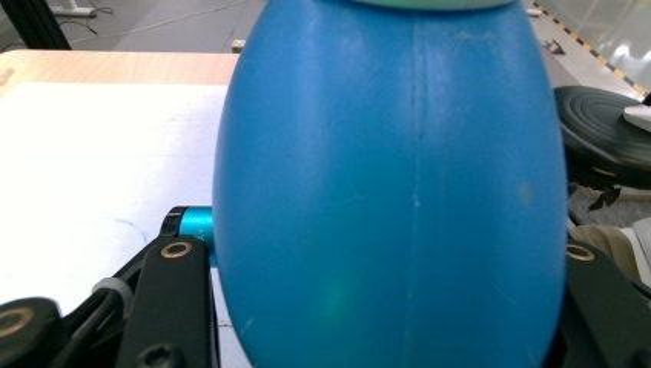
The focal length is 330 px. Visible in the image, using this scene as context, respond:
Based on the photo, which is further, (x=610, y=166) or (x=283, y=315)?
(x=610, y=166)

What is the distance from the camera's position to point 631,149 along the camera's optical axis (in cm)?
66.7

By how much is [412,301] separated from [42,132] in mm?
398

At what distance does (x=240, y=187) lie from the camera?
6.3 cm

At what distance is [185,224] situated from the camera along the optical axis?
0.320ft

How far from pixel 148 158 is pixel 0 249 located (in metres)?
0.118

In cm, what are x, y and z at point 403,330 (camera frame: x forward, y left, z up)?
(5.5, -1.3, -2.4)

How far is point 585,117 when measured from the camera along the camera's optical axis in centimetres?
74.4

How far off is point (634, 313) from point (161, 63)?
1.717 ft

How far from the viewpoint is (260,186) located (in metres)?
0.060

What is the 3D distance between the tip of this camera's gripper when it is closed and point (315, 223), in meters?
0.059

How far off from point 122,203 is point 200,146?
0.279 ft

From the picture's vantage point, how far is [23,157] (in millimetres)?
296

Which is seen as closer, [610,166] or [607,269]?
[607,269]

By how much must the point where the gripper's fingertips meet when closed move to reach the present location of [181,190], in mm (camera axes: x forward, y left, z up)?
(165, 130, 2)

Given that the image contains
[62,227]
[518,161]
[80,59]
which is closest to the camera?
[518,161]

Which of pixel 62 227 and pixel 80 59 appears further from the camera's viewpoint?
pixel 80 59

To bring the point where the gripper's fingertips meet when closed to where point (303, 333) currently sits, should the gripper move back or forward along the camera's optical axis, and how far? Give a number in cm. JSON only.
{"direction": "back", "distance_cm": 5.4}

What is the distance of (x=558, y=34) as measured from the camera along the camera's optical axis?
2.805 meters

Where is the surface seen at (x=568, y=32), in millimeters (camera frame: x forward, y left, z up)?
(2851, -2098, 1307)

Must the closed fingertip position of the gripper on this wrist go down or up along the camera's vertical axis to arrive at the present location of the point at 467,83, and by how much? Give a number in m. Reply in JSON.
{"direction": "up", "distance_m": 0.023}

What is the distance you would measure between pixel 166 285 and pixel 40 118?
14.91 inches

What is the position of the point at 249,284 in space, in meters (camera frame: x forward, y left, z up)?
(0.064, 0.015, -0.019)

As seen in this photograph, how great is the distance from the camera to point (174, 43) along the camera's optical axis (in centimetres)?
175.2

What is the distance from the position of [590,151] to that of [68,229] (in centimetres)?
85.4

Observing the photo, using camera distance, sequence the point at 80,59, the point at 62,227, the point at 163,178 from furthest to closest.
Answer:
the point at 80,59, the point at 163,178, the point at 62,227

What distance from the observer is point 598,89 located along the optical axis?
83.5 centimetres
